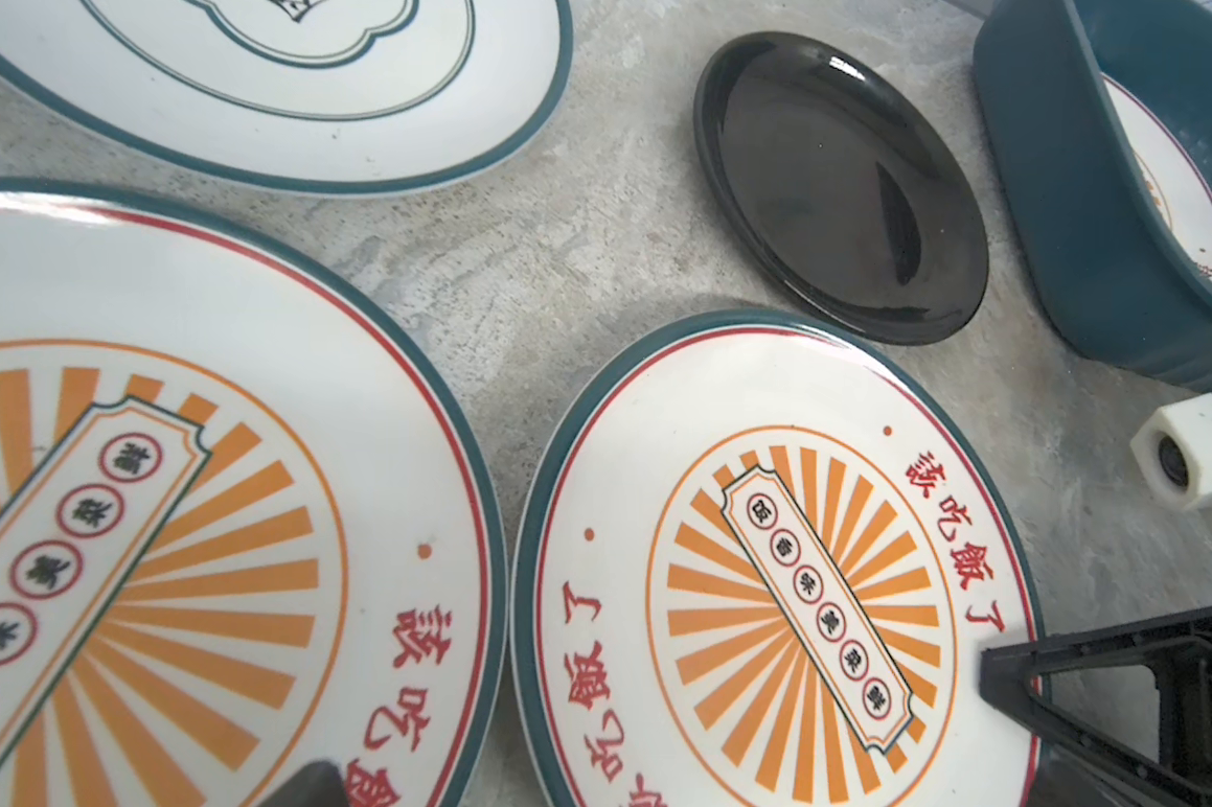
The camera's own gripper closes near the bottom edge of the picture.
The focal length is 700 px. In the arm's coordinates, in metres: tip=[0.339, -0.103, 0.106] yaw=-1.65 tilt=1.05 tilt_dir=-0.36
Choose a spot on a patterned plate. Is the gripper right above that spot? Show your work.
Patterned plate: pixel (769, 568)
Where the gripper would land: (541, 801)
Gap right in the picture: about 0.069 m
Gap up in the picture: about 0.061 m
Picture right, in the arm's axes = (cos(yaw), sin(yaw)) = (cos(-1.65), sin(-1.65)) = (-0.079, -0.997)
Picture up, in the arm's axes = (-sin(yaw), cos(yaw)) = (0.997, -0.079)
Move = gap right * picture right + gap up * picture up = 0.069 * (-0.079, -0.997) + 0.061 * (0.997, -0.079) = (0.055, -0.074) m
Target = tip + move = (0.339, -0.103) + (0.055, -0.074) = (0.394, -0.177) m
Length of the move = sqrt(0.055^2 + (-0.074)^2) = 0.092 m
Lined up (within 0.02 m)? 0.092 >= 0.02, so no
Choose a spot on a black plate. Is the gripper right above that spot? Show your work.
Black plate: pixel (839, 184)
Where the gripper would land: (541, 801)
Gap right in the picture: about 0.112 m
Gap up in the picture: about 0.229 m
Picture right, in the arm's axes = (cos(yaw), sin(yaw)) = (cos(-1.65), sin(-1.65)) = (-0.079, -0.997)
Picture up, in the arm's axes = (-sin(yaw), cos(yaw)) = (0.997, -0.079)
Move = gap right * picture right + gap up * picture up = 0.112 * (-0.079, -0.997) + 0.229 * (0.997, -0.079) = (0.219, -0.130) m
Target = tip + move = (0.339, -0.103) + (0.219, -0.130) = (0.558, -0.233) m
Length of the move = sqrt(0.219^2 + (-0.130)^2) = 0.255 m
Lined up (within 0.02 m)? 0.255 >= 0.02, so no
